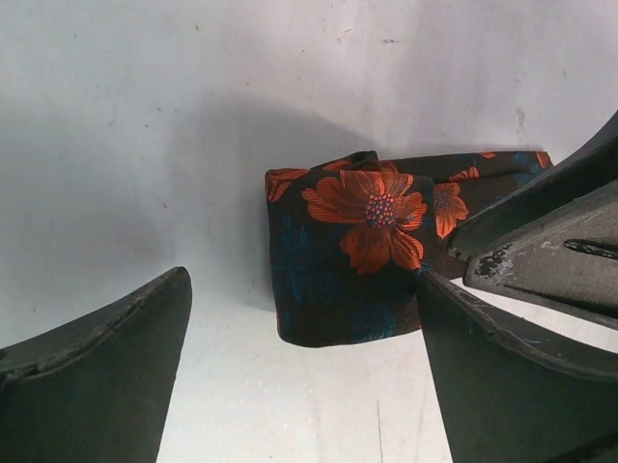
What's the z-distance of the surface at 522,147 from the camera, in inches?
approx. 11.2 inches
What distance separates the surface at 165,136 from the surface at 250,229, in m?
approx. 0.050 metres
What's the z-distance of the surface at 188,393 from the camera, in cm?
approx. 16.4 centimetres
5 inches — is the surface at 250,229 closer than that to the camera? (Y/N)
N
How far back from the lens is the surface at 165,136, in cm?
approx. 15.8 centimetres
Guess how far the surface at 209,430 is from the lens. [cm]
approx. 16.8 centimetres
